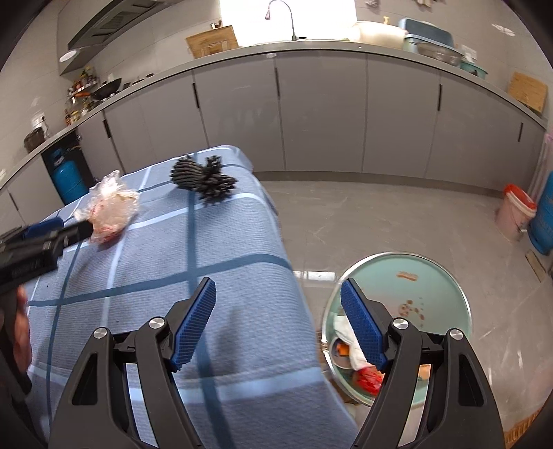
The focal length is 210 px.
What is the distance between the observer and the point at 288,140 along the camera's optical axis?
1023 millimetres

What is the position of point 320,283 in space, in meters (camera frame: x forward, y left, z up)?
(0.710, -0.152, -0.194)

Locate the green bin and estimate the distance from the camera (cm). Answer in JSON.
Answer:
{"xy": [432, 276], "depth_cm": 25.3}

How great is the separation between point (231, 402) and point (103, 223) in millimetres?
239

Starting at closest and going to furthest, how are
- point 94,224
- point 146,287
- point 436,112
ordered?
point 146,287 → point 94,224 → point 436,112

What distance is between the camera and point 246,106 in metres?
0.926

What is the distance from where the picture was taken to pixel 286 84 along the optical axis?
2.709 ft

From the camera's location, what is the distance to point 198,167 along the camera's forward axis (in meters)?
0.268

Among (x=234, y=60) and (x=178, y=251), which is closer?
(x=178, y=251)

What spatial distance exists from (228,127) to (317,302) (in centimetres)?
92.6

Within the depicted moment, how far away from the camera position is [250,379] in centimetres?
10.4

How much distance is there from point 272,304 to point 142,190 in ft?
0.996

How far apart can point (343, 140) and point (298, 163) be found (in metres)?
0.273

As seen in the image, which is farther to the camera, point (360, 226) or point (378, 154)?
point (378, 154)

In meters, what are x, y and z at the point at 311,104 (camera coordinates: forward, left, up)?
(0.875, -0.161, 0.574)

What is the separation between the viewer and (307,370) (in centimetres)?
10.8

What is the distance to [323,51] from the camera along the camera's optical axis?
68.6 cm

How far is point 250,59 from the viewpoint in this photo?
0.752 meters
